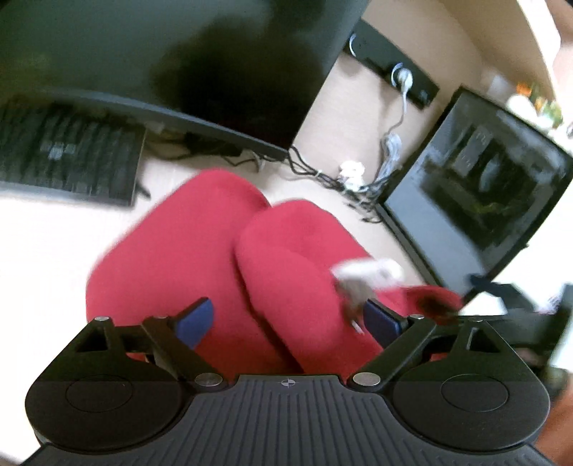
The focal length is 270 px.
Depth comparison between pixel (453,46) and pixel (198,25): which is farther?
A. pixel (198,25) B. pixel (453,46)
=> B. pixel (453,46)
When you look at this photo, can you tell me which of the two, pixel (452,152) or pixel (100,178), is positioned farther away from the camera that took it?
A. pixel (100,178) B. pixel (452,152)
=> B. pixel (452,152)
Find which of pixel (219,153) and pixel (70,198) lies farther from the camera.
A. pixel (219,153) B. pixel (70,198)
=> A. pixel (219,153)
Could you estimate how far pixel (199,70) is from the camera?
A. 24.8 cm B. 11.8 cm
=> A. 24.8 cm
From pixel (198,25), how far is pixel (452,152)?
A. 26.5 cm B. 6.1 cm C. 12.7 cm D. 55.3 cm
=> D. 55.3 cm
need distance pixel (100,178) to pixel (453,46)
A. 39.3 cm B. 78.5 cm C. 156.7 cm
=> B. 78.5 cm
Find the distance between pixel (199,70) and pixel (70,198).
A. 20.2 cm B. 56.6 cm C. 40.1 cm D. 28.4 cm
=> A. 20.2 cm
